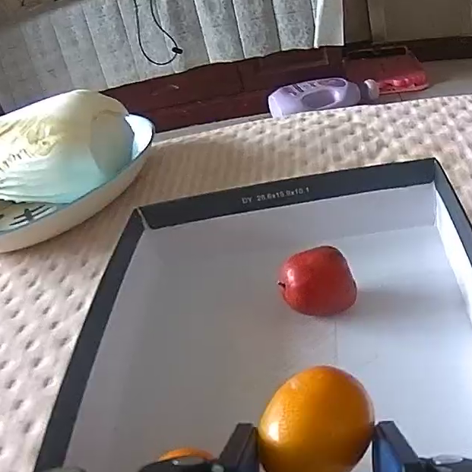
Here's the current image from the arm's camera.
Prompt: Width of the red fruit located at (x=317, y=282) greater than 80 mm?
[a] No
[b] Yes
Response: a

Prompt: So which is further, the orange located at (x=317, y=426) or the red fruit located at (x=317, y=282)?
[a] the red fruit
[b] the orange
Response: a

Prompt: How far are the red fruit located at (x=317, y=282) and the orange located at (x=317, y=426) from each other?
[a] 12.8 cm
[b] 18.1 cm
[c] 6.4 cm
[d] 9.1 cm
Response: a

